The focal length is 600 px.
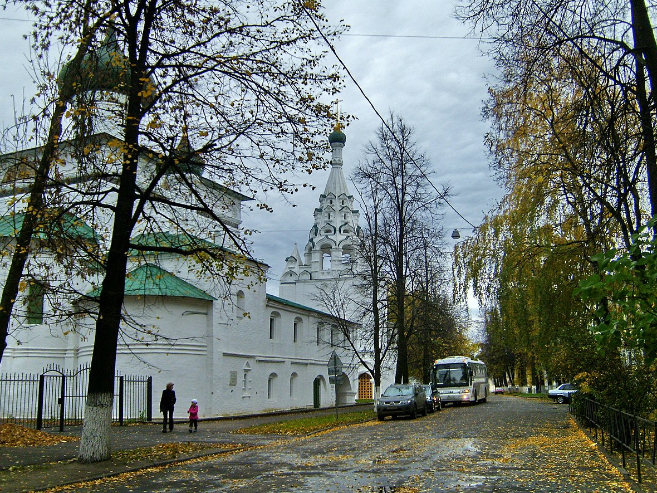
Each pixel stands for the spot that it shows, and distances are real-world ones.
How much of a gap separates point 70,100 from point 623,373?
14721 mm

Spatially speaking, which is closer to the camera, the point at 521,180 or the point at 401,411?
the point at 521,180

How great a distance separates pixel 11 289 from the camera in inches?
589

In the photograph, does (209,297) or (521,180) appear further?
(209,297)

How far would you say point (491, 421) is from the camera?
83.1ft

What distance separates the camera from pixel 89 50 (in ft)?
44.1

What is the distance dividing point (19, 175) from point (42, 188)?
747mm

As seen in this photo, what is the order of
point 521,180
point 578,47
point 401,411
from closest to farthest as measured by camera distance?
1. point 578,47
2. point 521,180
3. point 401,411

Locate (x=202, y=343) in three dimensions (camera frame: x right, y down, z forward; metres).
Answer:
(-6.47, 5.02, 30.92)

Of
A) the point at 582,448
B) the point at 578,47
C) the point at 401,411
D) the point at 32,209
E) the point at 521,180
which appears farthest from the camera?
the point at 401,411

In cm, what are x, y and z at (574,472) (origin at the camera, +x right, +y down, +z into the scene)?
(470, 431, 1147)

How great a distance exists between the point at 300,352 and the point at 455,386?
11.6m

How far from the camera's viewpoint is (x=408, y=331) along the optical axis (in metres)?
33.3

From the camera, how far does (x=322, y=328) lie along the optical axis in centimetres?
4432

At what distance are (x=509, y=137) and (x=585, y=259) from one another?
444cm

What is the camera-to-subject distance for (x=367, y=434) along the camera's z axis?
20.7 meters

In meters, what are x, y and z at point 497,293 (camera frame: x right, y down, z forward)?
(6.07, 1.70, 21.54)

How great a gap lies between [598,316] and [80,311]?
1008cm

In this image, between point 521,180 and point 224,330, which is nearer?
point 521,180

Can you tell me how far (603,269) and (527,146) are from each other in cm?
1318

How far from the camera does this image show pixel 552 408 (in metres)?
37.5

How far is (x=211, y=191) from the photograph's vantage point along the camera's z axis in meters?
15.2

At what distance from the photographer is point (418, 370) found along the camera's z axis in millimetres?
50101
